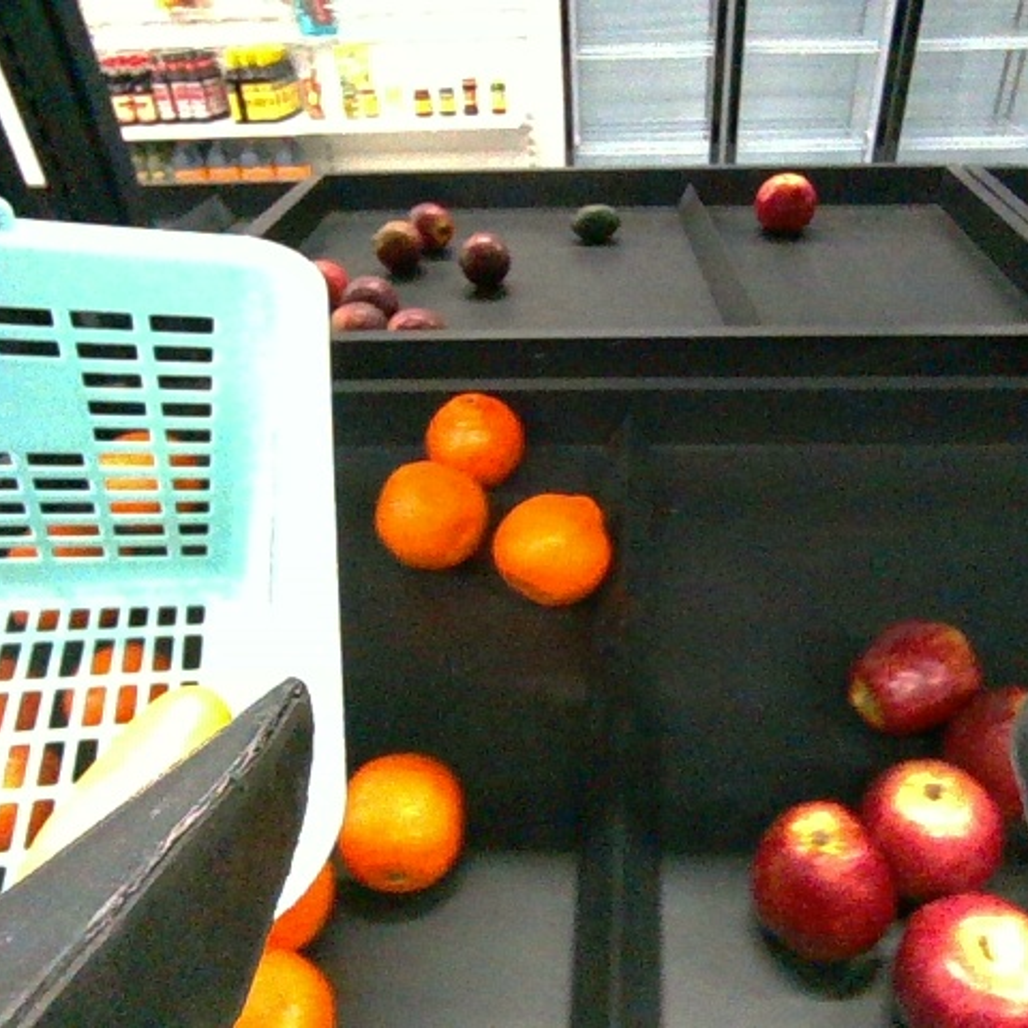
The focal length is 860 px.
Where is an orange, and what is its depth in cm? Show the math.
Pixel: (403, 808)
Endpoints: (401, 754), (401, 892)
Size in pixels = 892 − 754 = 138 px
Real size ≈ 7.6 cm
Depth = focal length × real size ÷ size in pixels = 860 × 7.6 ÷ 138 = 47.4 cm
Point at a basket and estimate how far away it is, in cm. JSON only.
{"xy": [123, 455], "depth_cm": 40.4}
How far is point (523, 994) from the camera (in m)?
0.458
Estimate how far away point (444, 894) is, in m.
0.497
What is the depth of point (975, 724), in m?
0.546
